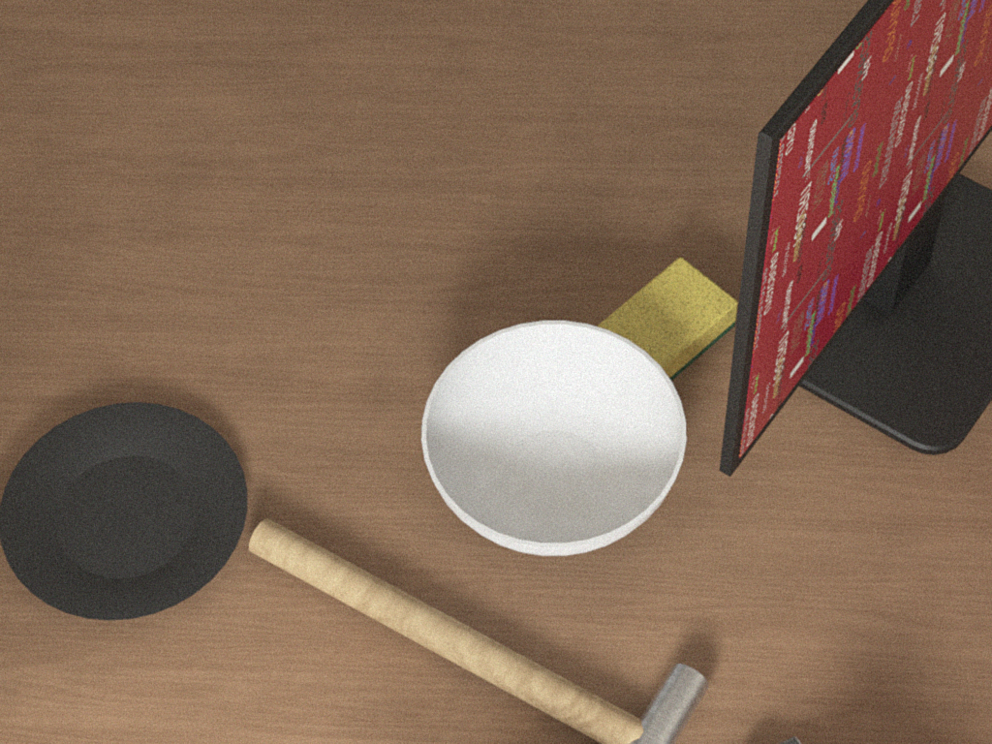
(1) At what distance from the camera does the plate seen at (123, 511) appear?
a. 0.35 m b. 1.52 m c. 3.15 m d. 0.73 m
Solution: b
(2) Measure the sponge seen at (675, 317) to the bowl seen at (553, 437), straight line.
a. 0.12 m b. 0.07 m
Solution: a
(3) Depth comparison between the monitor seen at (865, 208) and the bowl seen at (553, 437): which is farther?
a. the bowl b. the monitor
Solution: a
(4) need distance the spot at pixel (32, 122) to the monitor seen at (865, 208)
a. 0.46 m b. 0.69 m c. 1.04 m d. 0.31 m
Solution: b
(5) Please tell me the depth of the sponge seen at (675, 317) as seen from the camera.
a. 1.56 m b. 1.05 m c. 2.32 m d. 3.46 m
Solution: a
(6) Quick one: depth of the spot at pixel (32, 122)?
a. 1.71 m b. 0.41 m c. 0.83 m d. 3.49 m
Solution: a
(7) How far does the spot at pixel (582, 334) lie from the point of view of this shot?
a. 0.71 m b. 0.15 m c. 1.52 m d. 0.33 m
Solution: c
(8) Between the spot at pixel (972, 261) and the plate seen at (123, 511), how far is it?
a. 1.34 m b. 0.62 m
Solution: b
